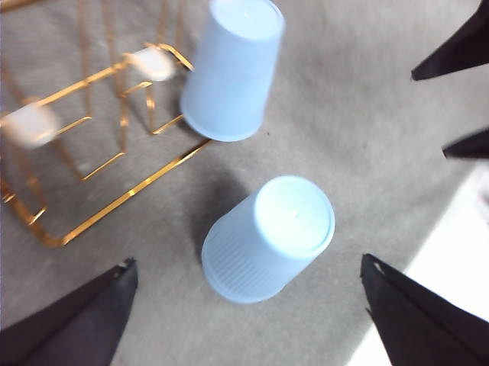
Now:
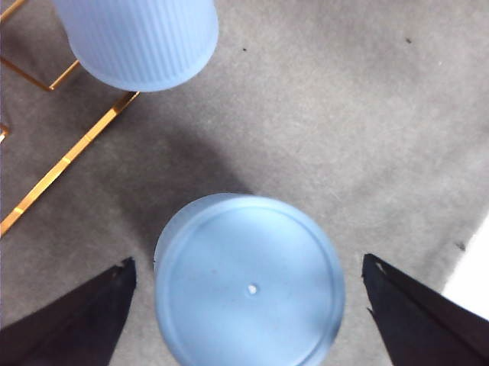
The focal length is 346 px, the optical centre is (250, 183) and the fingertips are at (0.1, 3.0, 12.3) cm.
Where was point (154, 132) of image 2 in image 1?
[210, 170]
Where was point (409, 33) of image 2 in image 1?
[366, 141]
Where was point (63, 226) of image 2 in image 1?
[143, 216]
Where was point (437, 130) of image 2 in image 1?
[381, 199]
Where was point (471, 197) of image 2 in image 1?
[404, 244]
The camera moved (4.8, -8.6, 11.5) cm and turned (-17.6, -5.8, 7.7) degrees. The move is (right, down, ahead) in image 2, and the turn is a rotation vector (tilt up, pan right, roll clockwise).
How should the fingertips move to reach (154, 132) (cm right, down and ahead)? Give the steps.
Same point in image 1: (210, 170)
Lens distortion: small
With the camera's turn undone = (210, 170) rotated by (17.6, 5.8, -7.7) degrees = (235, 63)
Shift in x = 235 - 154 = 81 px
Pixels from centre = 235 - 250 = -15 px
Depth = (focal length * move right - pixels from centre * move ahead) / shift = (346 * 4.8 - (-15) * 11.5) / 81 = (1660.8 - (-172.5)) / 81 = 1833.3 / 81 = 22.6 cm
Right of the camera = (x - centre x) * depth / focal length = (154 - 250) * 22.6 / 346 = -6.3 cm
Down from the camera = (y - centre y) * depth / focal length = (132 - 183) * 22.6 / 346 = -3.3 cm
Offset = (right, down, depth) - fingertips = (-6.3, -3.3, 22.6) - (0.1, 3.0, 12.3) = (-6.4, -6.3, 10.3) cm
Between the fingers? no
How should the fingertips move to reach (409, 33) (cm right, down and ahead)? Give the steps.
Same point in image 1: (366, 141)
Lens distortion: small
With the camera's turn undone = (366, 141) rotated by (17.6, 5.8, -7.7) degrees = (405, 0)
Shift in y = 0 - 33 = -33 px
Pixels from centre = 0 - 183 = -183 px
Depth = (focal length * move down - pixels from centre * move ahead) / shift = (346 * (-8.6) - (-183) * 11.5) / (-33) = (-2975.6 - (-2104.5)) / (-33) = -871.1 / (-33) = 26.4 cm
Right of the camera = (x - centre x) * depth / focal length = (409 - 250) * 26.4 / 346 = 12.1 cm
Down from the camera = (y - centre y) * depth / focal length = (33 - 183) * 26.4 / 346 = -11.4 cm
Offset = (right, down, depth) - fingertips = (12.1, -11.4, 26.4) - (0.1, 3.0, 12.3) = (12.0, -14.4, 14.1) cm
Between the fingers? no
